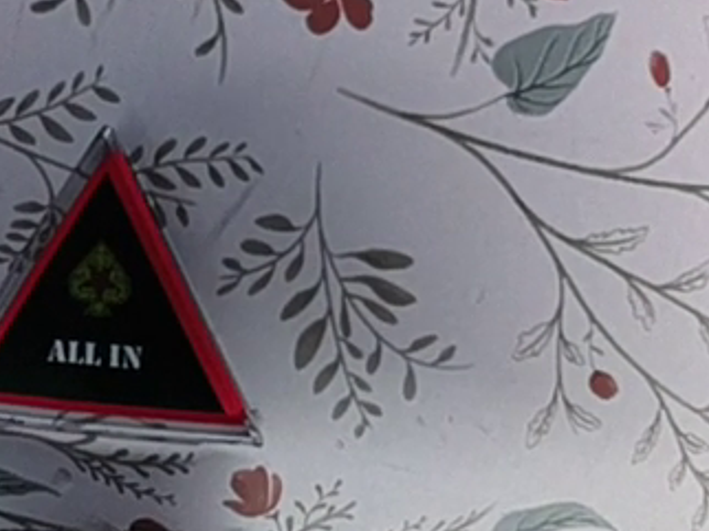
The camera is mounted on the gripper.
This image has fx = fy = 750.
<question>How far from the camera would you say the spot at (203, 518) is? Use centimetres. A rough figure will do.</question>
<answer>15 cm or so.</answer>
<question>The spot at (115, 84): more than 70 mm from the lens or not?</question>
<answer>yep</answer>
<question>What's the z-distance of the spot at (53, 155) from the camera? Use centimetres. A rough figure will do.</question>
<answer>I'd say 14 cm.</answer>
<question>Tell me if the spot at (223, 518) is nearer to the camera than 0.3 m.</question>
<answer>yep</answer>
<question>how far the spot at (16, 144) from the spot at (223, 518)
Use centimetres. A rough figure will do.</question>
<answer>My estimate is 9 cm.</answer>
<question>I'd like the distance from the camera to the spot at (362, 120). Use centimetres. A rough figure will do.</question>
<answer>15 cm or so.</answer>
